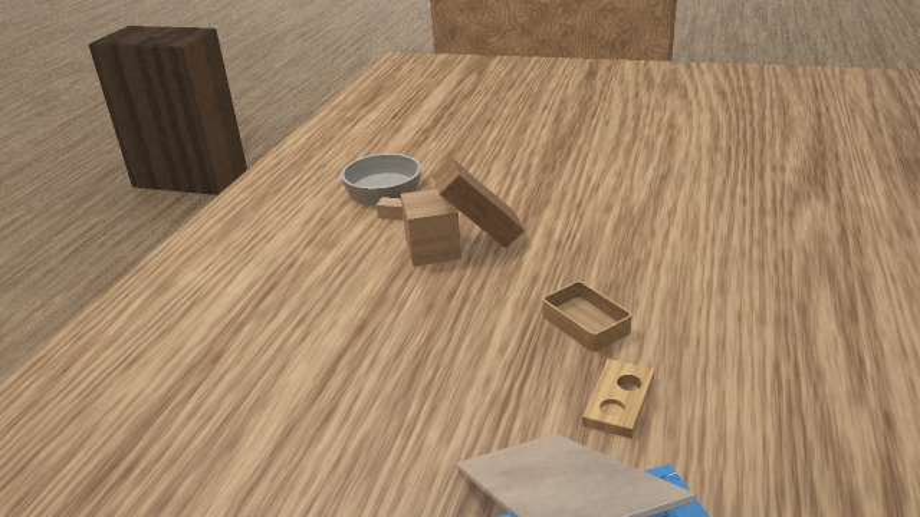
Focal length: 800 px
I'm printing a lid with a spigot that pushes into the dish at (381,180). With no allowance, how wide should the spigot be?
3 inches
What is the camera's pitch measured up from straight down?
58 deg
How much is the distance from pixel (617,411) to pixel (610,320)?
4 inches
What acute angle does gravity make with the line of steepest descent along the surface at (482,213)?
0 deg
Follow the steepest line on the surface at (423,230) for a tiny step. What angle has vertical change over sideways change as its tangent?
90 deg
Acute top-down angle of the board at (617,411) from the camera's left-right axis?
66 deg
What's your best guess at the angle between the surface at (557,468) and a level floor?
34 deg
